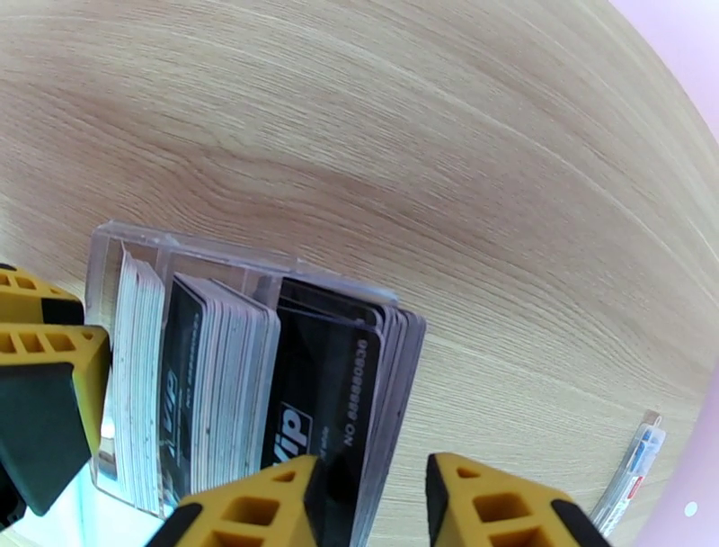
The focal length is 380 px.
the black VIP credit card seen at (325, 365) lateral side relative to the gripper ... left
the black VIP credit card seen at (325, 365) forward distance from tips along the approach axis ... 1.6 centimetres
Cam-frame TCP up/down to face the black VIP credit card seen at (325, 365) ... up
